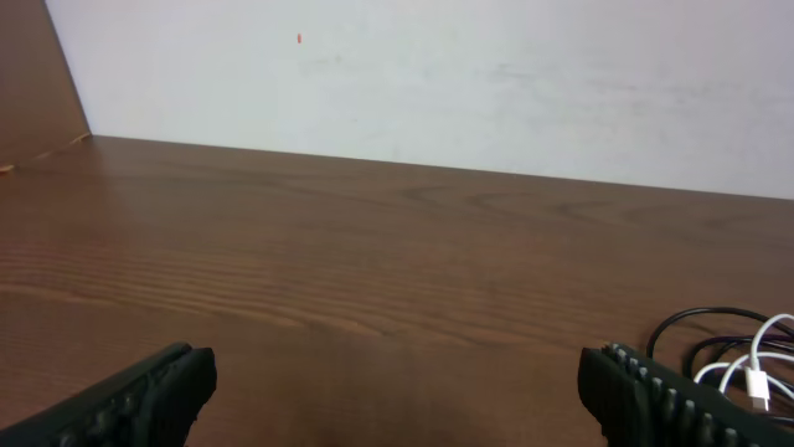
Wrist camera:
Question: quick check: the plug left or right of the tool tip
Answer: Right.

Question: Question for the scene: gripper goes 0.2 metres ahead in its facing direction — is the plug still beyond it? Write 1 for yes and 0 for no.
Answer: 0

